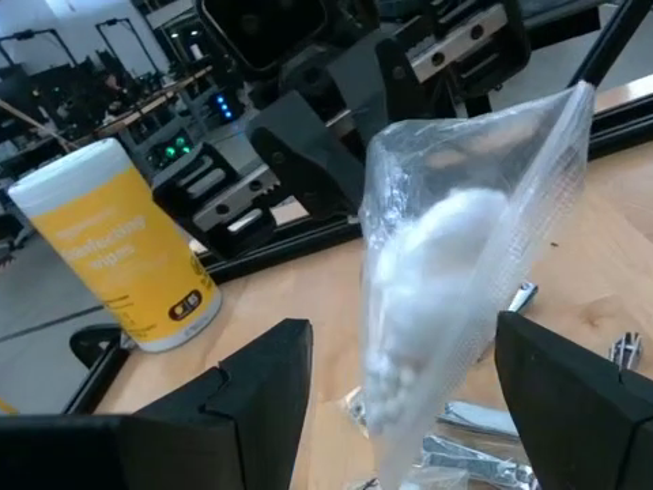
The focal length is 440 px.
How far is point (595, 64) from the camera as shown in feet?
1.336

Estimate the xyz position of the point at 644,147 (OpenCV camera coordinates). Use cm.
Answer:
(32.8, -10.1, 42.8)

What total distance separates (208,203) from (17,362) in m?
3.261

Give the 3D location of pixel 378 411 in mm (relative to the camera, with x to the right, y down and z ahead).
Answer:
(13, 42, 109)

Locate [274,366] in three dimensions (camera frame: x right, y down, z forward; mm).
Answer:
(-9, 21, 75)

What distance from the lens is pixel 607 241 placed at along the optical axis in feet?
1.125

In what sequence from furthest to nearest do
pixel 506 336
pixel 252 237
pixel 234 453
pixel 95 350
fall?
pixel 95 350 → pixel 252 237 → pixel 506 336 → pixel 234 453

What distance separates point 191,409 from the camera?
62mm

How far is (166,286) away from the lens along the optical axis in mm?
470

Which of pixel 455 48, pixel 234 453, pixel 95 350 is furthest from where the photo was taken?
pixel 95 350

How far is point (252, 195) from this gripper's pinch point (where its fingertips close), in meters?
0.125

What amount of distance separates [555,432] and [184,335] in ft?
1.508

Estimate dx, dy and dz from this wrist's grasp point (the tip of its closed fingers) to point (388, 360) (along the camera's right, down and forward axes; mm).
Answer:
(-3, 8, 1)

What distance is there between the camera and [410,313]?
108 mm

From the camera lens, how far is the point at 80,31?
4.891 meters

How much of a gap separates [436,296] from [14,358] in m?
3.472

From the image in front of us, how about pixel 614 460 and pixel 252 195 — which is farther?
pixel 252 195

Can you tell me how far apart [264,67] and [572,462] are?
18.9cm

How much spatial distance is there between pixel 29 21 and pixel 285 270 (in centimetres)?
558.8

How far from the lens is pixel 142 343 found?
1.623 feet

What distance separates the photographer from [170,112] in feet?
16.672

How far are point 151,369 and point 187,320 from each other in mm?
61

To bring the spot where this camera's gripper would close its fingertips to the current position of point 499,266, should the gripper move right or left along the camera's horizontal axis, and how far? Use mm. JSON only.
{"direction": "right", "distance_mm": 24}

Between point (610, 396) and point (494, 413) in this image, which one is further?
point (494, 413)

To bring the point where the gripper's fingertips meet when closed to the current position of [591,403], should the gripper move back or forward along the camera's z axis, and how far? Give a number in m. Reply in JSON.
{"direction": "back", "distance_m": 0.044}

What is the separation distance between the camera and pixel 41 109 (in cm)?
406.8

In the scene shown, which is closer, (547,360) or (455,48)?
(547,360)
